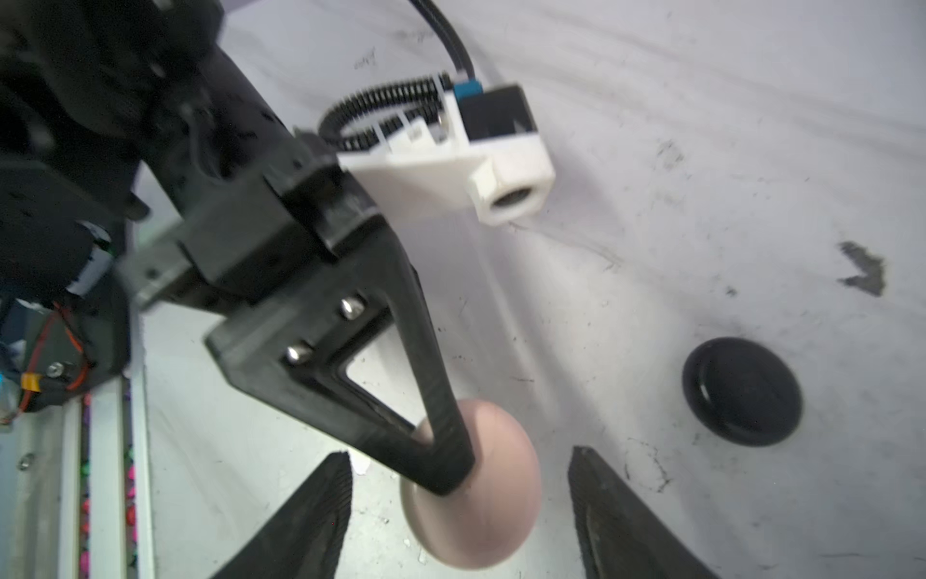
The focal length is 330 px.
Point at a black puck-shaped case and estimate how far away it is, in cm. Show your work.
Position in the image: (742, 391)
Edges: (707, 427), (777, 356)
Span in pixels = sqrt((777 - 707)^2 + (427 - 356)^2) = 100 px
Actual span ≈ 4.8 cm
Depth = focal length * actual span / span in pixels = 330 * 4.8 / 100 = 15.8 cm
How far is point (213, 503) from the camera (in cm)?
19.0
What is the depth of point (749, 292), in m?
0.19
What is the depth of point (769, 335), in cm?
18.2
